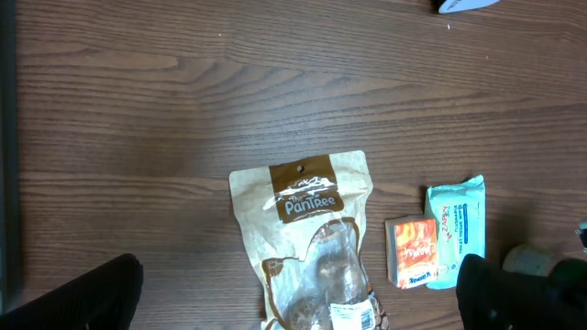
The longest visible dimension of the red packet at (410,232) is 8 cm.
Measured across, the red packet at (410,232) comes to 6 cm.
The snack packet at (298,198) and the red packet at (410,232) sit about 13 cm from each other.
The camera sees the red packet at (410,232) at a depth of 33 cm.
